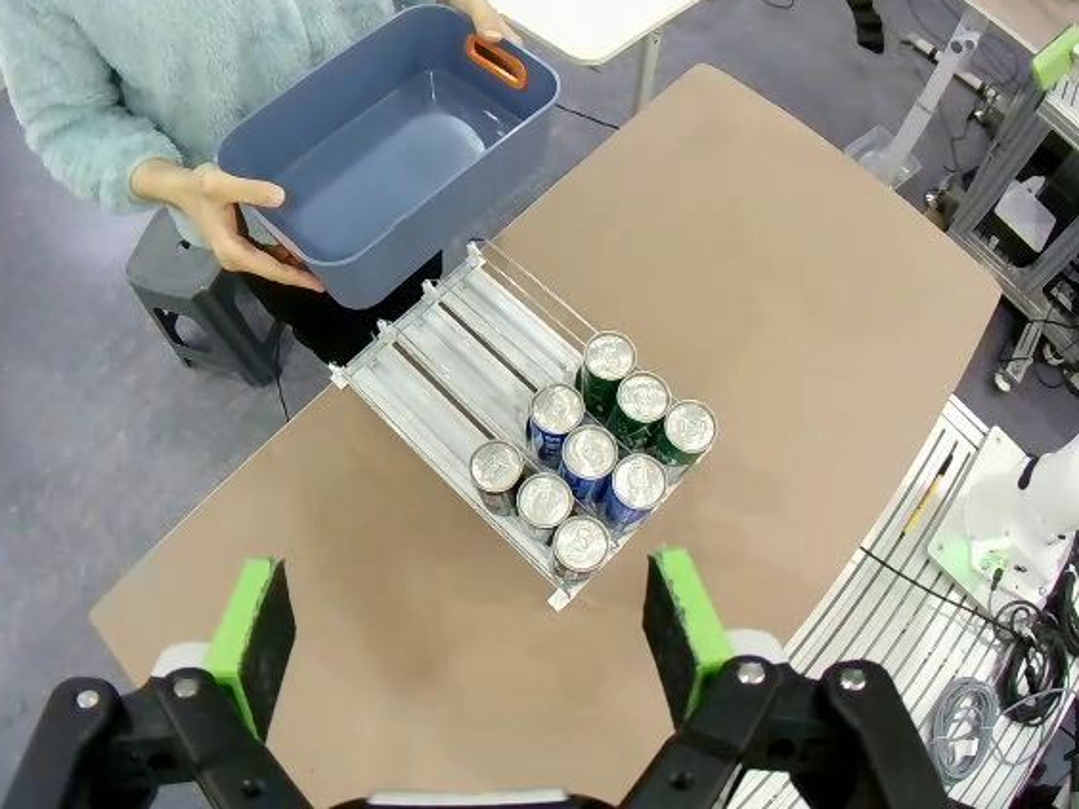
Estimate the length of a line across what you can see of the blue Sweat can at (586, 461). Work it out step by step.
Physical size ~ 4.7 cm
Edges: (564, 452), (611, 473)
Size in pixels = sqrt((611 - 564)**2 + (473 - 452)**2) = 51 px
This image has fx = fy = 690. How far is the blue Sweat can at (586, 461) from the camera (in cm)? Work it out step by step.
Depth = focal length * physical size / size in pixels = 690 * 4.7 / 51 = 63.6 cm
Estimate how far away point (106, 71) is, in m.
0.589
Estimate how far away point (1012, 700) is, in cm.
67.2
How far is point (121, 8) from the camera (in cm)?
51.7
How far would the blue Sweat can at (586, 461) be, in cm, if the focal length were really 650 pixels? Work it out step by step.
Depth = focal length * physical size / size in pixels = 650 * 4.7 / 51 = 59.9 cm
